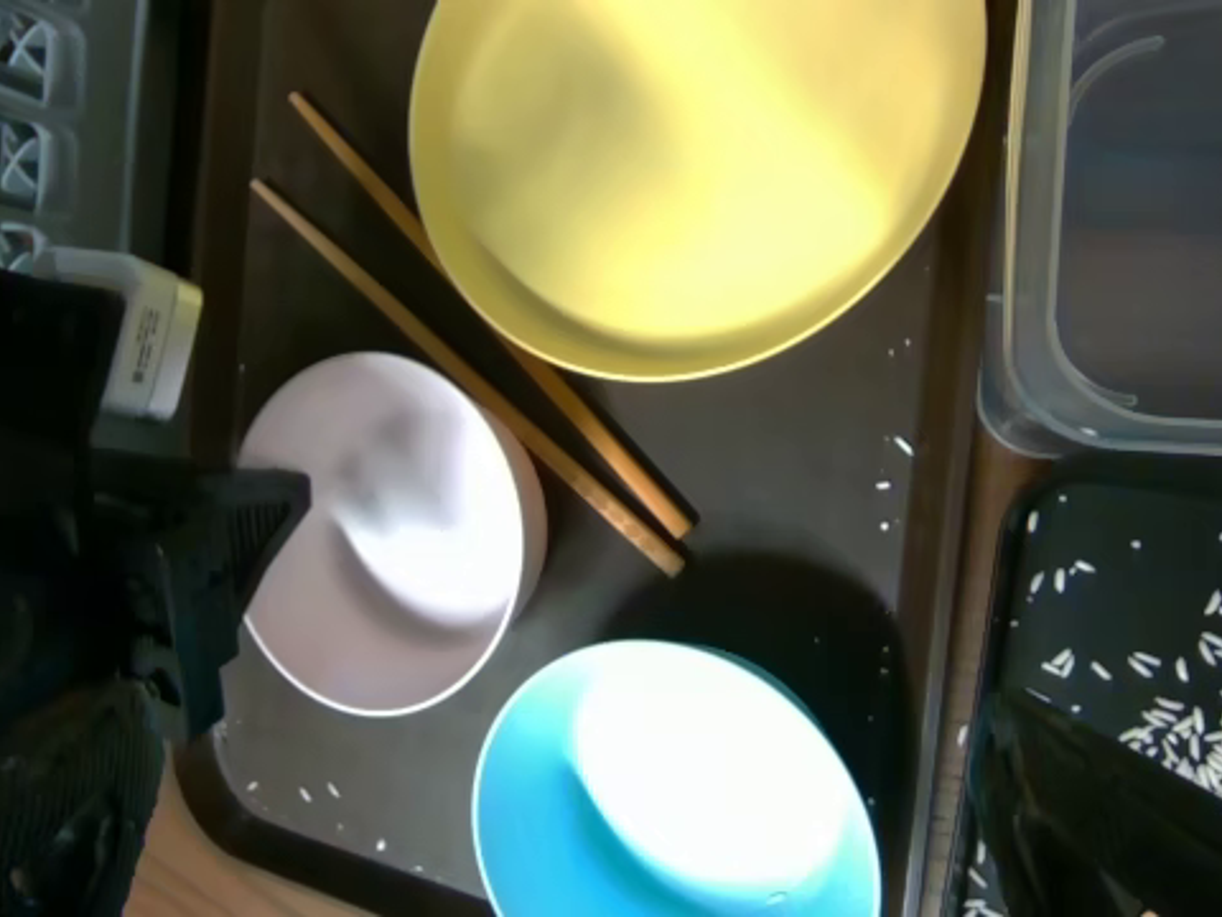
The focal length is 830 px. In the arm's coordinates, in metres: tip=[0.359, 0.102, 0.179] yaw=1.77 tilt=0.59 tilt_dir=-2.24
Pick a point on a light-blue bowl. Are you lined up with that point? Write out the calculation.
Light-blue bowl: pixel (558, 867)
Where the gripper would land: (785, 571)
Offset right in the picture ≈ -0.068 m
Offset up in the picture ≈ -0.099 m
Picture right, in the arm's axes = (cos(yaw), sin(yaw)) = (cos(1.77), sin(1.77)) = (-0.198, 0.980)
Picture up, in the arm's axes = (-sin(yaw), cos(yaw)) = (-0.980, -0.198)
Move = offset right * picture right + offset up * picture up = -0.068 * (-0.198, 0.980) + (-0.099) * (-0.980, -0.198) = (0.110, -0.047) m
New position = tip + move = (0.359, 0.102) + (0.110, -0.047) = (0.469, 0.055) m
Distance to move = sqrt(0.110^2 + (-0.047)^2) = 0.120 m
Lined up (within 0.02 m)? 0.120 >= 0.02, so no
